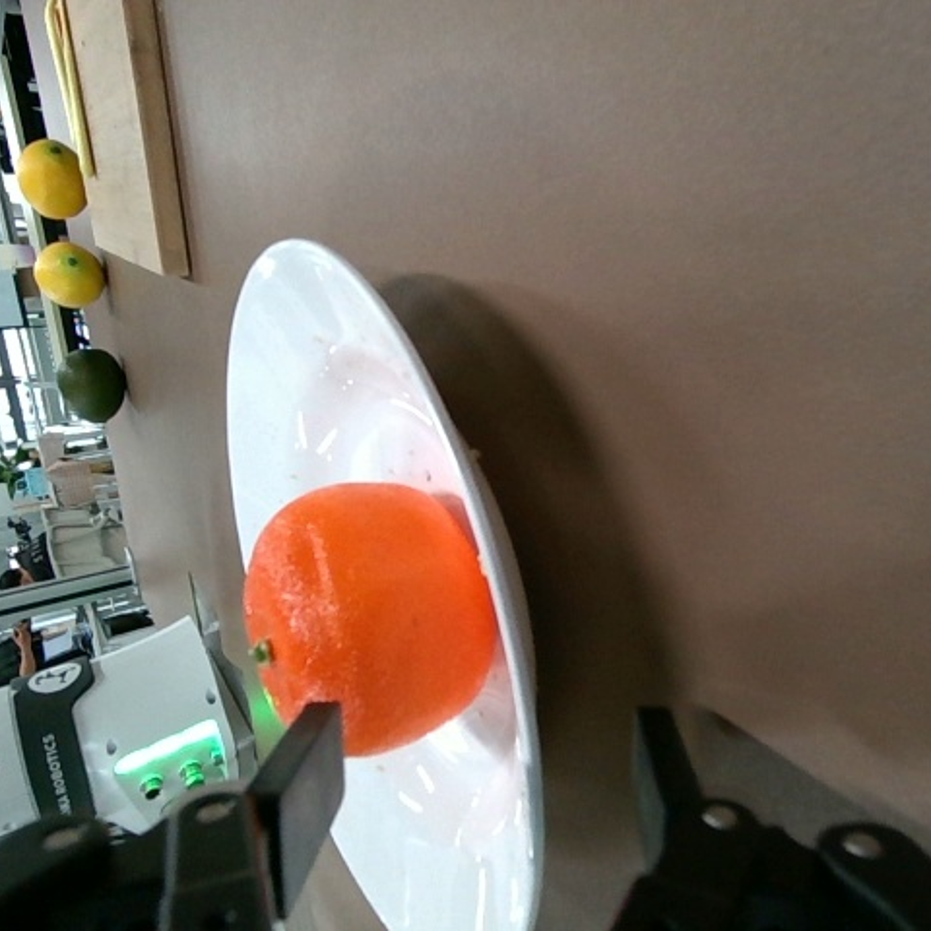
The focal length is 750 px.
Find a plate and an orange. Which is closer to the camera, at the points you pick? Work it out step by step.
Plate: at (334, 402), depth ~ 25.4 cm
Orange: at (365, 600), depth ~ 17.4 cm
Comparison: 17.4 < 25.4
Closer: orange
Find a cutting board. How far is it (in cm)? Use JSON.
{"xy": [132, 192], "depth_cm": 48.8}
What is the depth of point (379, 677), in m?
0.17
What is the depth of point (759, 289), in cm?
12.1
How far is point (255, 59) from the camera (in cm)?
29.5
